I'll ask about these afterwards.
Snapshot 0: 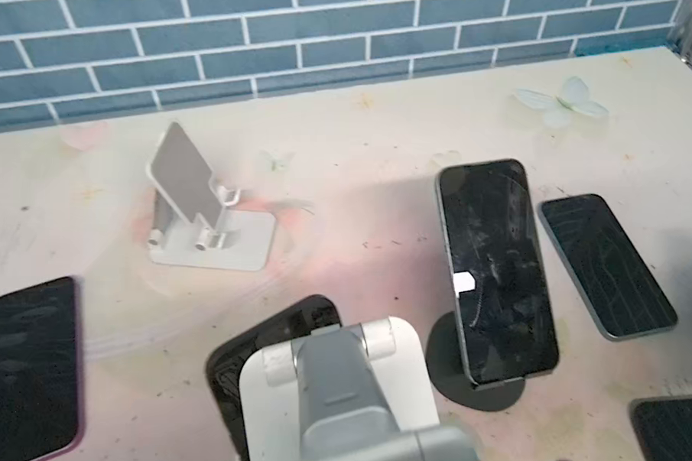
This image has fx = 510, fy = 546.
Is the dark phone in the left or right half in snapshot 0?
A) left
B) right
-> B
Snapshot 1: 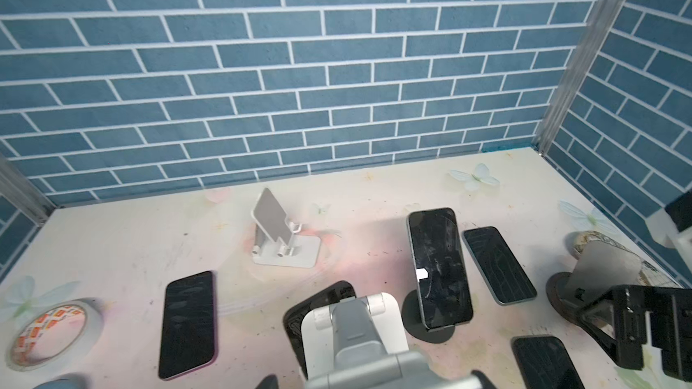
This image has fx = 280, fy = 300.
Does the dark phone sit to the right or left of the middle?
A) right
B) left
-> A
